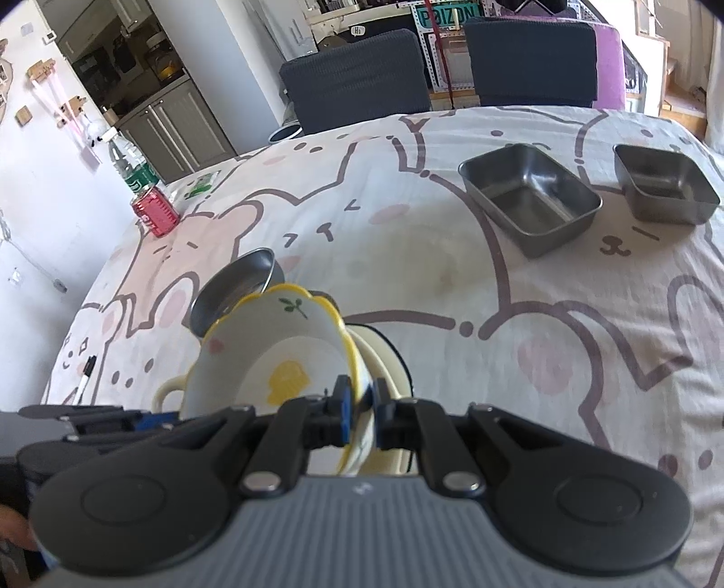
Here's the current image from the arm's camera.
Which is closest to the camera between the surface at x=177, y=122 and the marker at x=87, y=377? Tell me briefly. Should be the marker at x=87, y=377.
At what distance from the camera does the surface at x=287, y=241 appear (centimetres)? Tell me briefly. I'd say 41.0 centimeters.
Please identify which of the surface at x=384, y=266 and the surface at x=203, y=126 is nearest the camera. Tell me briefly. The surface at x=384, y=266 is closer.
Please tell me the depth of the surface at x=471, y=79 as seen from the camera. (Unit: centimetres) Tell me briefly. I'd estimate 155.5 centimeters.
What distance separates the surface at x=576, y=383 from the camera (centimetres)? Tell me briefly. The depth is 21.9 centimeters.
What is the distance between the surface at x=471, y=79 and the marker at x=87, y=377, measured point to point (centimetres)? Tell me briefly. Estimated: 213.8 centimeters.
